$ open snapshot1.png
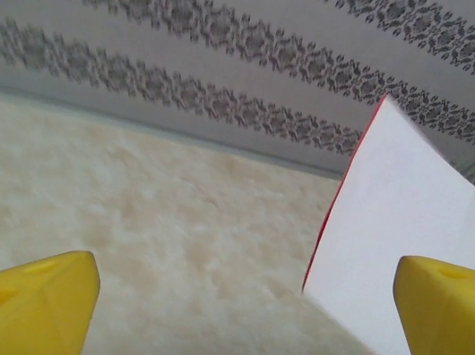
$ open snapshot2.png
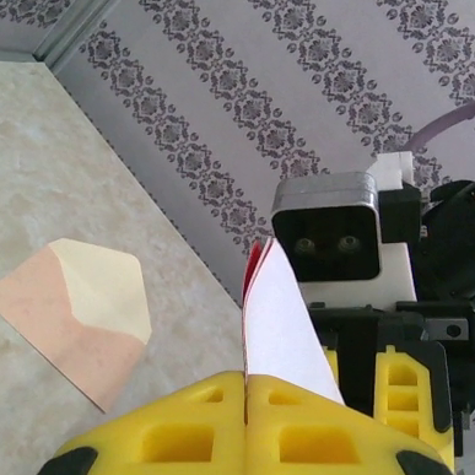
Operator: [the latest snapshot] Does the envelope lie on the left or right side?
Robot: Left.
